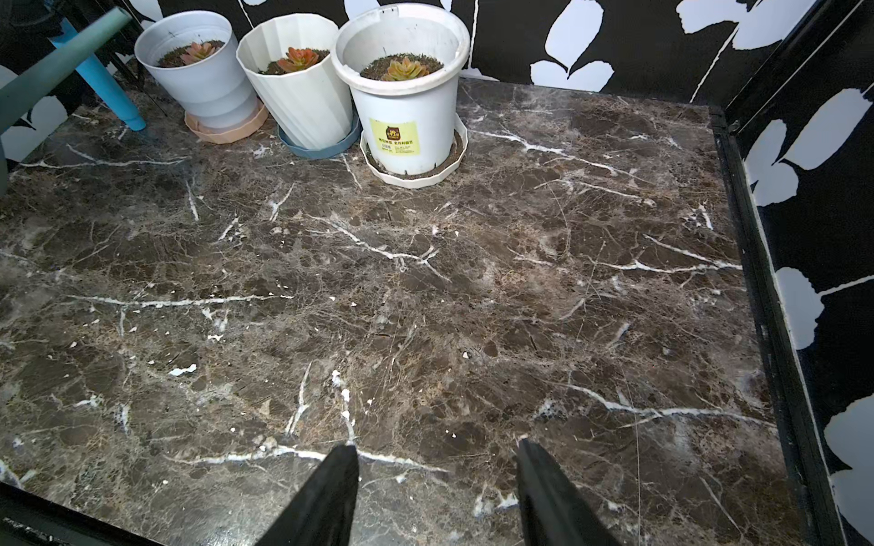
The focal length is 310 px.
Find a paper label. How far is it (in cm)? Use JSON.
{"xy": [396, 137], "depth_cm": 40.3}
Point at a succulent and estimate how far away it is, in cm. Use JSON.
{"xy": [298, 59], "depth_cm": 42.9}
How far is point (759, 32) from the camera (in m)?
0.450
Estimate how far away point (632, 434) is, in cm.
31.1
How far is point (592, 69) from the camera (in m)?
0.537
